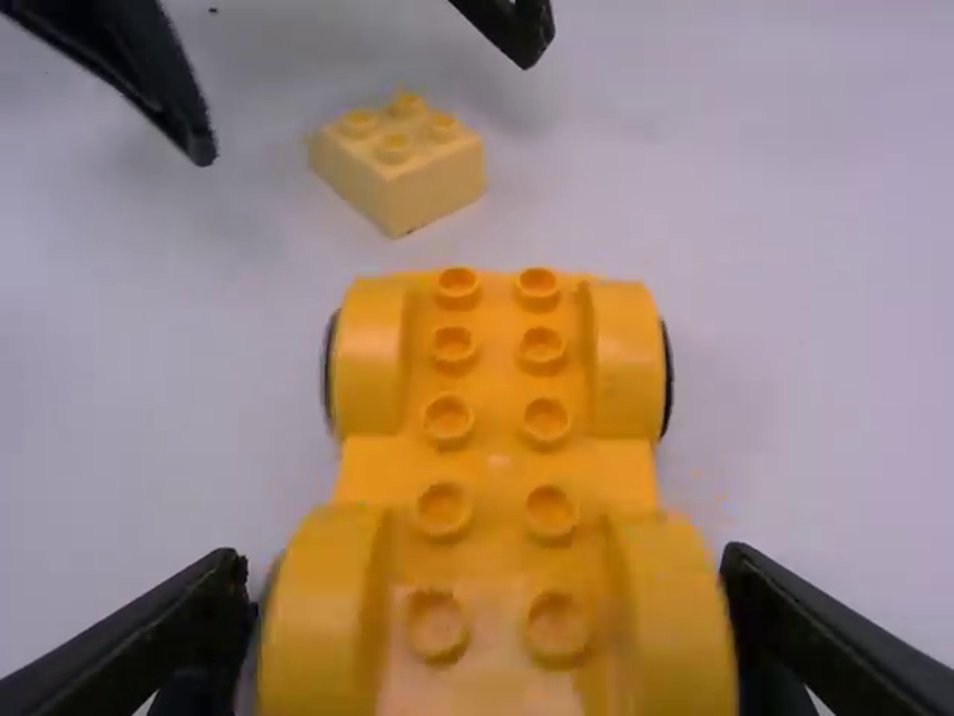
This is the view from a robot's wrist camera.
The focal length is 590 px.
I'm curious how wide the paler yellow block @ (406,163) is.
1.7 inches

